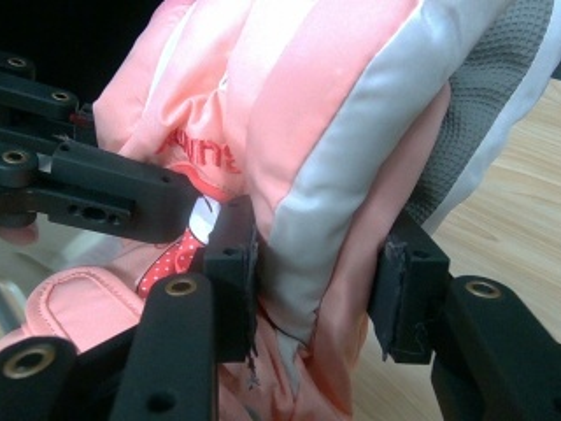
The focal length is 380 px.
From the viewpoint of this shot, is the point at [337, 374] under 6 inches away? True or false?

true

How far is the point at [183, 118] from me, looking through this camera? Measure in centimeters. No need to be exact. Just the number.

9

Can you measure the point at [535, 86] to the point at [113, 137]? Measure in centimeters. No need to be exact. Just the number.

11

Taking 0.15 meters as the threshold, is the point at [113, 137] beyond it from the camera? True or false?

false

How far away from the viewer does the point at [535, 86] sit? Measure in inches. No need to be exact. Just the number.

4

